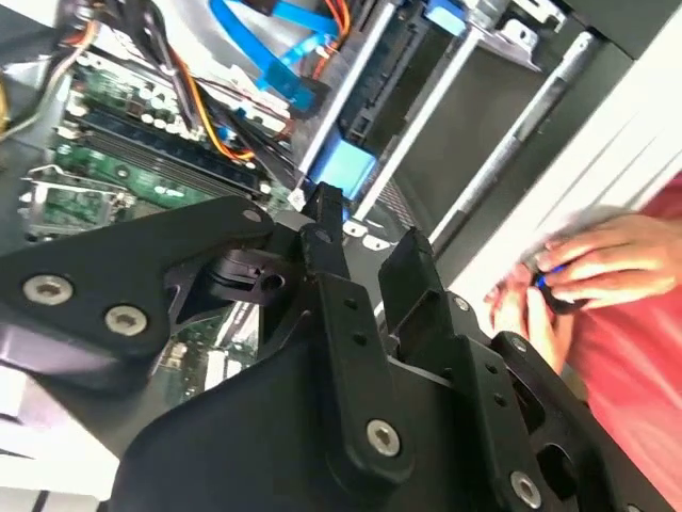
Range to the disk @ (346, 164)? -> I'd say 21.3 centimetres.
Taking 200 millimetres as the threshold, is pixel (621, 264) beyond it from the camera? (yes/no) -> yes
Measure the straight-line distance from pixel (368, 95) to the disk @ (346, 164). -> roughly 3.4 centimetres
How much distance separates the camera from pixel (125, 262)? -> Maybe 7.5 centimetres.
